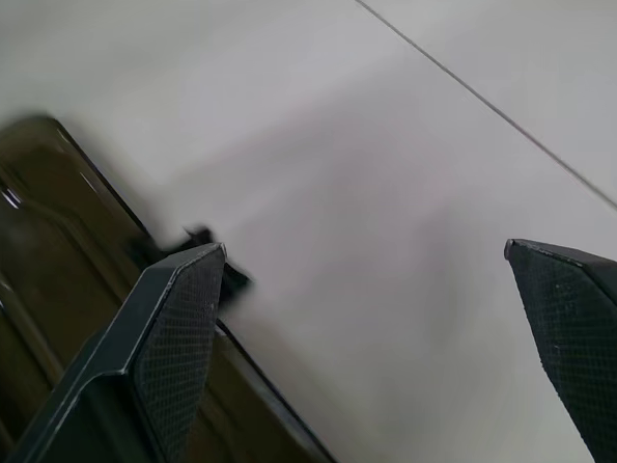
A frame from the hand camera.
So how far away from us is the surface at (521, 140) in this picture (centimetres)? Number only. 20.1
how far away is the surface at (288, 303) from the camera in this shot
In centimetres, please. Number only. 15.5
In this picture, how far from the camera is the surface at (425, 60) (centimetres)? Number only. 22.1
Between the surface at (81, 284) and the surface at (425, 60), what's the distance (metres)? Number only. 0.199
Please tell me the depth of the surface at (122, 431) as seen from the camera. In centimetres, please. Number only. 5.9
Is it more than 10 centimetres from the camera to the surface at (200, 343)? no
